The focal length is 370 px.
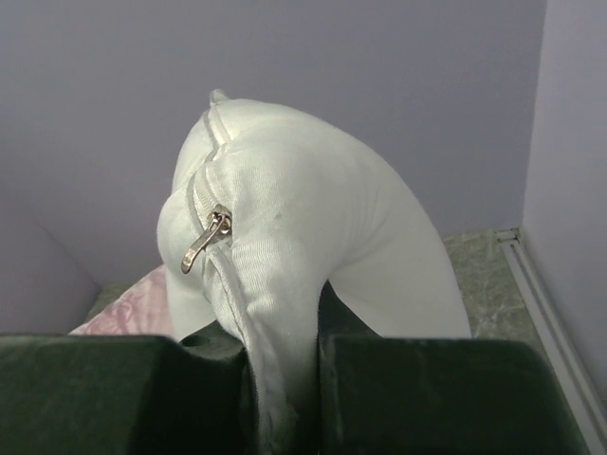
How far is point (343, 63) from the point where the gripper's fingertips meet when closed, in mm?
601

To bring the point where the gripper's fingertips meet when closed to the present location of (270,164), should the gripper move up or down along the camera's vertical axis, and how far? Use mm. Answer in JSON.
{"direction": "up", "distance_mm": 34}

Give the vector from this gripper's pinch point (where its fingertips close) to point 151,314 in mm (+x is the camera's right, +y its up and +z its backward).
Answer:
(-317, -161, -598)

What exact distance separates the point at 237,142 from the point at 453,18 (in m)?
0.63

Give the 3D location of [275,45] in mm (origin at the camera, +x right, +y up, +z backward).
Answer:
(-63, 316, -651)

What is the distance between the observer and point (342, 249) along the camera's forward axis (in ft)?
0.35

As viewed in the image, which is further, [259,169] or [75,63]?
[75,63]

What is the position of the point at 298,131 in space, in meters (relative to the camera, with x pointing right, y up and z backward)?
(-0.004, 0.029, -0.114)

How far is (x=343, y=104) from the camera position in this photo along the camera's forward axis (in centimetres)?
71.2

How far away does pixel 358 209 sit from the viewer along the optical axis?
11.5cm

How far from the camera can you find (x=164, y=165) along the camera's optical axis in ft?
2.74

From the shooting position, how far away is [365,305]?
0.444 ft

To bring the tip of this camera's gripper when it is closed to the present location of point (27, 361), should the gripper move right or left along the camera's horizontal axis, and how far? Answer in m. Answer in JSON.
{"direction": "left", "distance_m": 0.020}

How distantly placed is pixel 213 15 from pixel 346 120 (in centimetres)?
29.9

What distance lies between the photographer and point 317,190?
99 millimetres

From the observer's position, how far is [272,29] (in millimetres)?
635

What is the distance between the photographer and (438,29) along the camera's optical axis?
0.61m

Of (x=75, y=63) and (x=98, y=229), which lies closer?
(x=75, y=63)

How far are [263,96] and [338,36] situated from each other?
6.96 inches

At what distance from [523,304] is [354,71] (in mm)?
549

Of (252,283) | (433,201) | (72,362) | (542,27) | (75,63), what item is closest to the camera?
(72,362)

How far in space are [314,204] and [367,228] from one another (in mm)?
33

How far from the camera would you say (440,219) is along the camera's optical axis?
0.87 meters

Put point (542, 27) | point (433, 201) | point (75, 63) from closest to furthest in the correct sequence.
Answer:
point (542, 27) → point (75, 63) → point (433, 201)

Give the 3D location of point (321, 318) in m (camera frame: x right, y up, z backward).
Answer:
(0.002, -0.022, -0.089)

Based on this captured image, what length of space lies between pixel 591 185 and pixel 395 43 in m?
0.38

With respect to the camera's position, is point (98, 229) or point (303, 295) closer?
point (303, 295)
